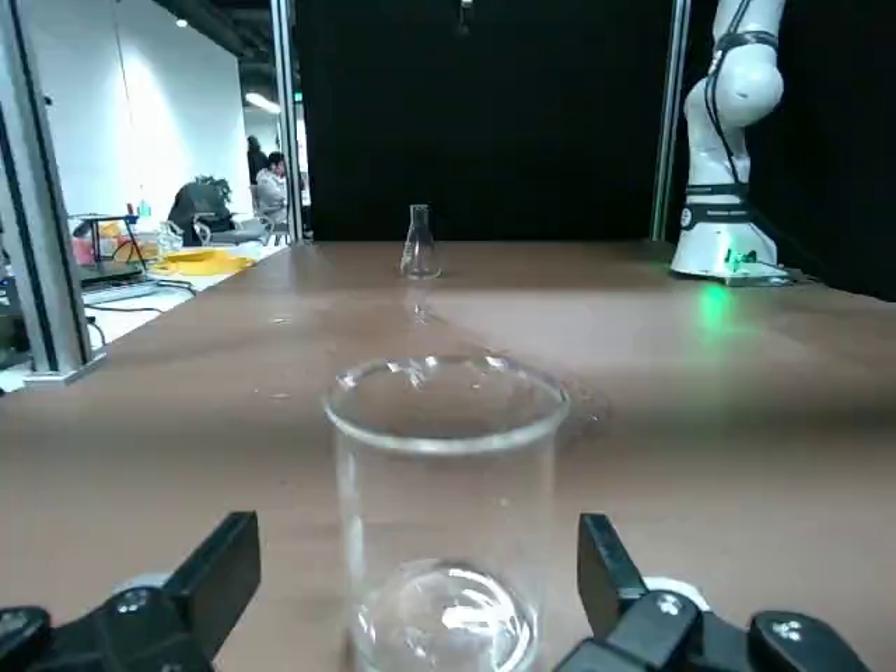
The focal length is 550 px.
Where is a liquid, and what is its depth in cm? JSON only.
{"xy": [445, 616], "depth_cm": 22.2}
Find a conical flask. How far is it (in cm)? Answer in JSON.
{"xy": [417, 258], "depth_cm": 110.8}
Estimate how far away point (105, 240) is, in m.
1.214
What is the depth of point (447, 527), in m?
0.213
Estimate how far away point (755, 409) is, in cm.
48.5
